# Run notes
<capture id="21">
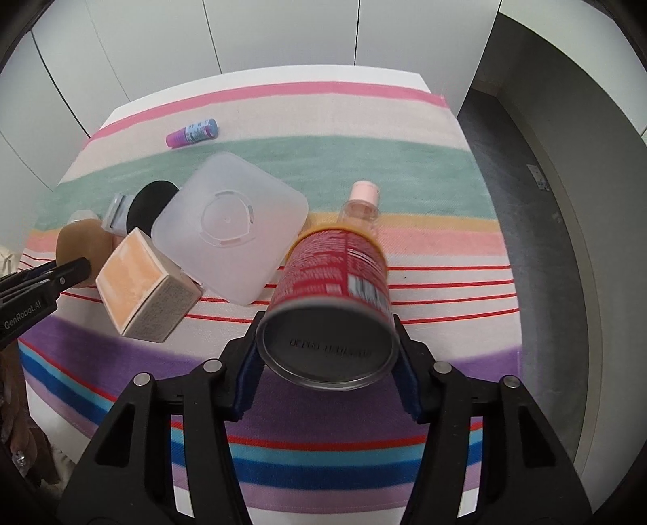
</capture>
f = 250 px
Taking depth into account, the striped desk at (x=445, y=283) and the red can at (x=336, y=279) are 11.0 centimetres apart.
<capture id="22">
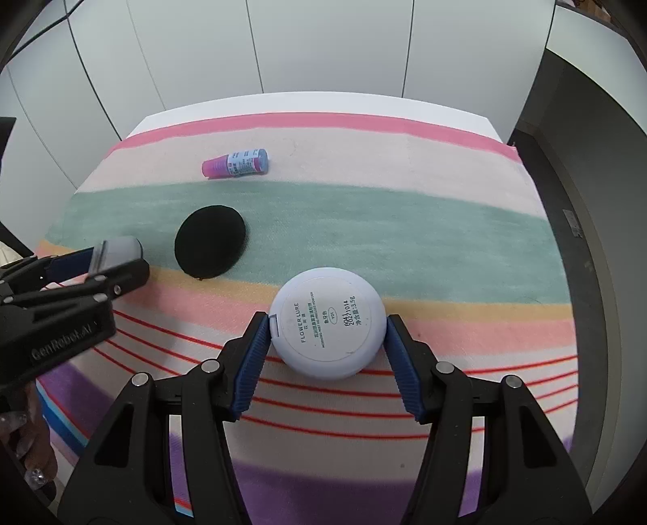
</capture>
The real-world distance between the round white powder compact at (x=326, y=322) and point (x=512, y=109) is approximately 94.6 centimetres.
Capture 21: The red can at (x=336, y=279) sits 8.8 centimetres from the camera.
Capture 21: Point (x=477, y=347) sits 14.2 centimetres from the camera.
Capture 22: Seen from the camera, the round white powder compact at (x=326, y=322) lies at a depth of 11.0 centimetres.
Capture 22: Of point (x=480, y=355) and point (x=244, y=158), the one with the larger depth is point (x=244, y=158).
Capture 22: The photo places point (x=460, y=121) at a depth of 23.7 centimetres.
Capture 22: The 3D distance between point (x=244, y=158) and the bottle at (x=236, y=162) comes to 0.7 centimetres.
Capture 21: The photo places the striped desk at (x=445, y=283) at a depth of 16.1 centimetres.
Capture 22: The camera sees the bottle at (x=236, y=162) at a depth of 18.2 centimetres.
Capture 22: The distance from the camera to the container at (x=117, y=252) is 13.3 centimetres.
